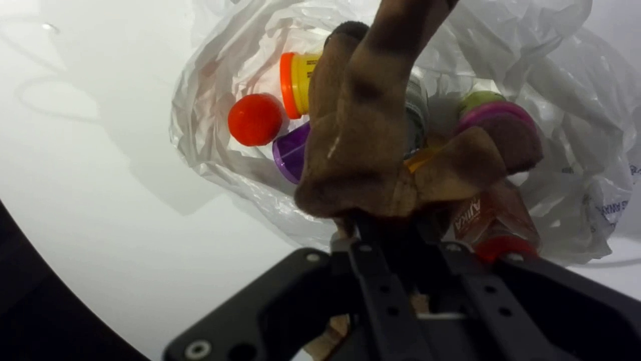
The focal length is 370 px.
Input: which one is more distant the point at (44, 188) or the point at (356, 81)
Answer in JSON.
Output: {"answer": "point at (44, 188)"}
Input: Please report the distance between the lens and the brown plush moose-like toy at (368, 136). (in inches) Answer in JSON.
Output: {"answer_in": 5.4}
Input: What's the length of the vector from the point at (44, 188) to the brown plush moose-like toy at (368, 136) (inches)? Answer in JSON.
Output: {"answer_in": 18.8}
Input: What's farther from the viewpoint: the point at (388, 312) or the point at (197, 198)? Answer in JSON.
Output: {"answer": "point at (197, 198)"}
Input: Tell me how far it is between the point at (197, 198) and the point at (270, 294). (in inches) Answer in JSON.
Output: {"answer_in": 12.9}
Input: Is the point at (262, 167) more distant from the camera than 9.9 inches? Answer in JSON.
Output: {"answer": true}
